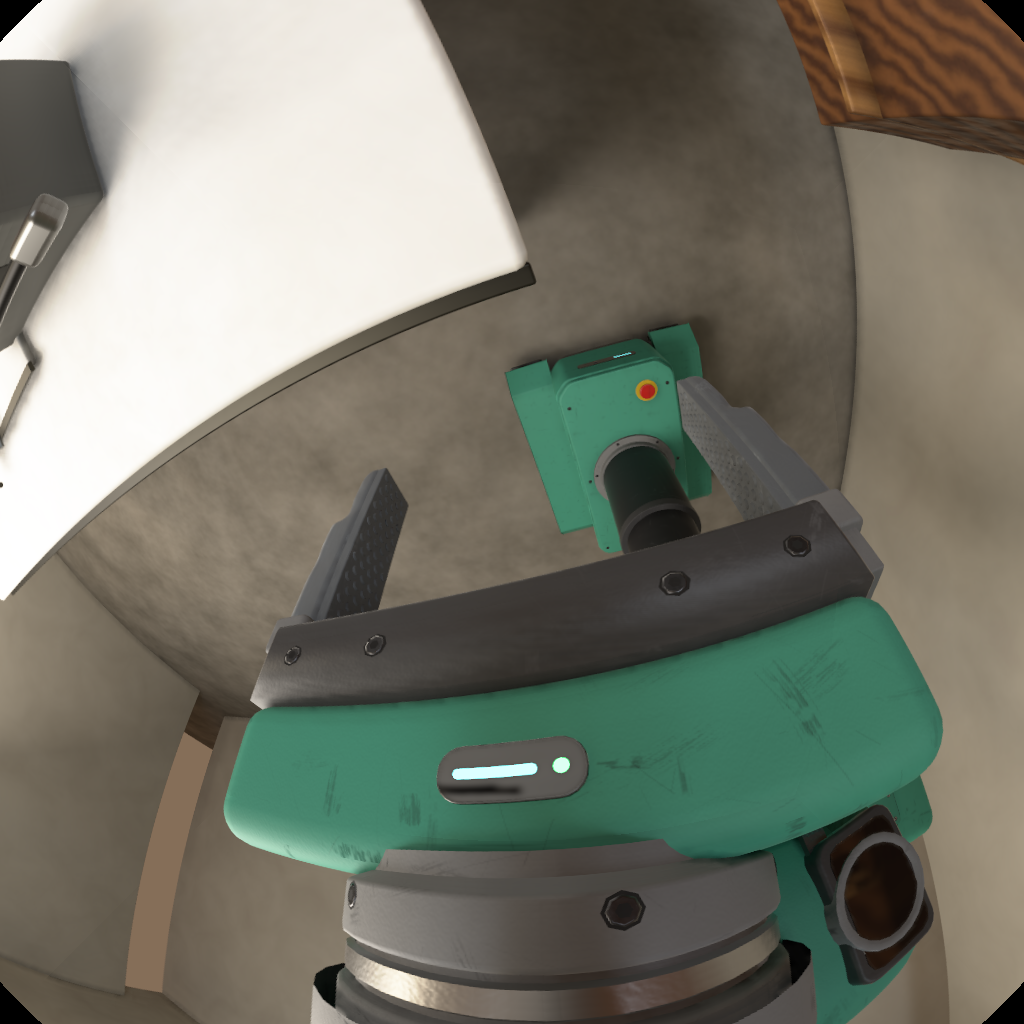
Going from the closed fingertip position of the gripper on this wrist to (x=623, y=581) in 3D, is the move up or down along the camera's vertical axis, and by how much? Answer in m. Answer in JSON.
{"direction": "down", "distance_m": 0.035}

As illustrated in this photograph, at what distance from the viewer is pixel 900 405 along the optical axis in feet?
2.61

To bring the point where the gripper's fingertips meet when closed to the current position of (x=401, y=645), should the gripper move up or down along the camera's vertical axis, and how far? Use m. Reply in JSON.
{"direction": "down", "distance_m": 0.047}

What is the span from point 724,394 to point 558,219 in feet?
2.16

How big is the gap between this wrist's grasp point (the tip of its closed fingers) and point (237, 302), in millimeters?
294

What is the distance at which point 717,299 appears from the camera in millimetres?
893

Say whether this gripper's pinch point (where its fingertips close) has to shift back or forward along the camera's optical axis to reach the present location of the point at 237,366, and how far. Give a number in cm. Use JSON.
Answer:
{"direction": "forward", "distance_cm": 14.4}

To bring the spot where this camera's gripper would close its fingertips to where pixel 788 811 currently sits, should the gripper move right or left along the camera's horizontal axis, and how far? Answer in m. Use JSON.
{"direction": "right", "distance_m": 0.021}

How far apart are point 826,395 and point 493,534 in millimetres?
1202

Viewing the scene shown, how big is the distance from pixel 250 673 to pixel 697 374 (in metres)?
2.75

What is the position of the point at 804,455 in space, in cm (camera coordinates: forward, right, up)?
(117.5, 99.3, 19.2)

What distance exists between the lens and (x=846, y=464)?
1.18 meters

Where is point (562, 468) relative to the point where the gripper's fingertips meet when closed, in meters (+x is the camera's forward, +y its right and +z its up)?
(0.921, 0.123, 0.088)

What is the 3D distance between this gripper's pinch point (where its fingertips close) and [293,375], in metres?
0.32

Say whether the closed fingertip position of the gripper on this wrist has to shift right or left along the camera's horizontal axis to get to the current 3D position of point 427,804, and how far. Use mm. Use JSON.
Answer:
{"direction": "left", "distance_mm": 18}

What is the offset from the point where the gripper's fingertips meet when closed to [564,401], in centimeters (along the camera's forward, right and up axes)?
(69.1, 10.1, 20.4)

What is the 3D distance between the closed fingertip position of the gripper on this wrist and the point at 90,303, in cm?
47.7

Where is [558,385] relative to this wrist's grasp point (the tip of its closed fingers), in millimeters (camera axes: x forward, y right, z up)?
(703, 91, 243)

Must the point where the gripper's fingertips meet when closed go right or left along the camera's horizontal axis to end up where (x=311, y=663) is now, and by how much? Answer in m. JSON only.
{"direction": "left", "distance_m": 0.045}

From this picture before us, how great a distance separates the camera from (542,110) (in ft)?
2.04
